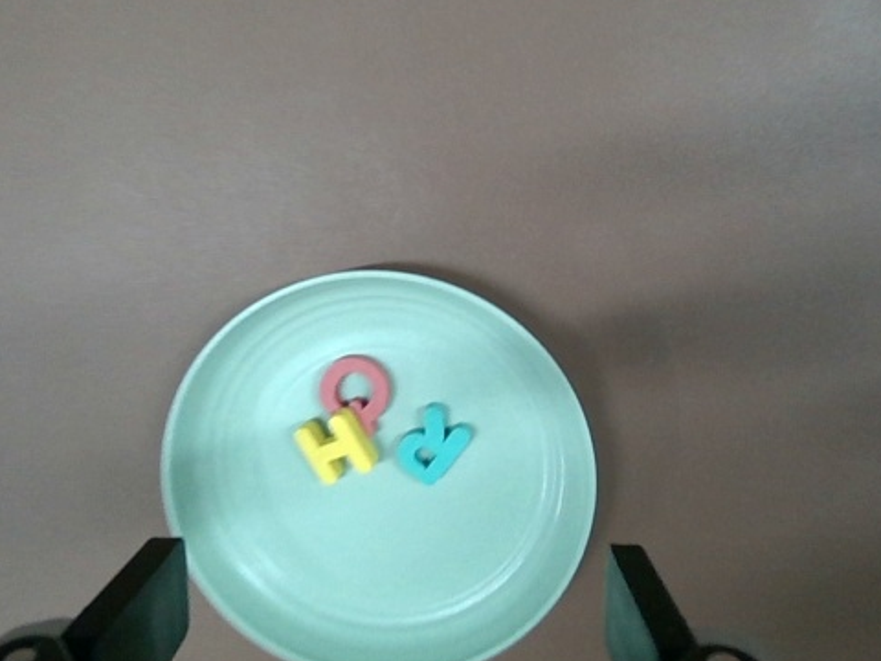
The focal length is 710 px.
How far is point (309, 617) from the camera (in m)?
0.352
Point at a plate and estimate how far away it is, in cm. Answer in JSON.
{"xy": [377, 577], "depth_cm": 35.4}
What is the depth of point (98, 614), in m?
0.118
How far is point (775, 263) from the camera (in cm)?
32.6
